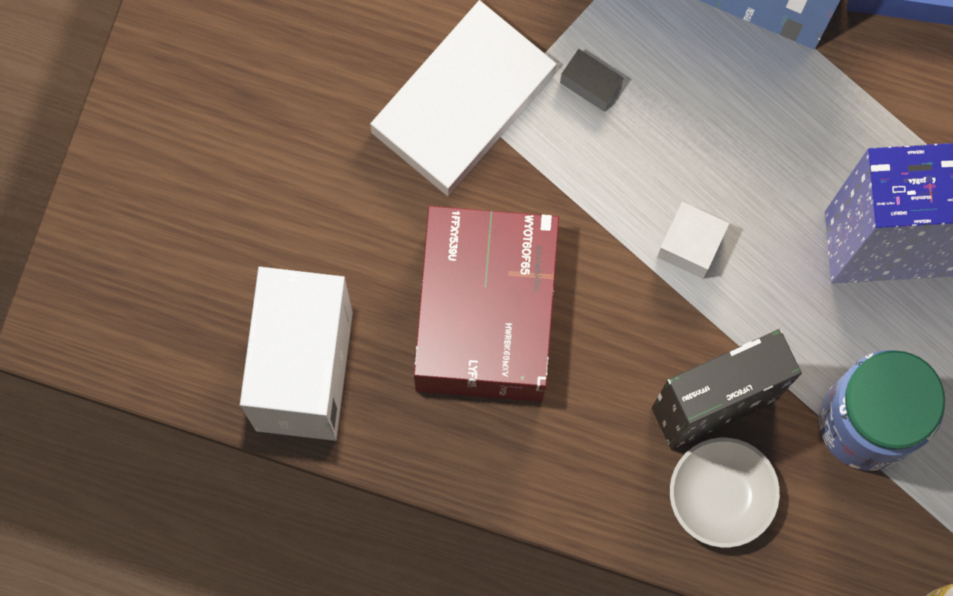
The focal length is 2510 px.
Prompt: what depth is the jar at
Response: 1.86 meters

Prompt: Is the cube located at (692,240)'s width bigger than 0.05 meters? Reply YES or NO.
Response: NO

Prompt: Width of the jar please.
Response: 0.08 meters

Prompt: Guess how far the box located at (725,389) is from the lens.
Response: 1.84 meters

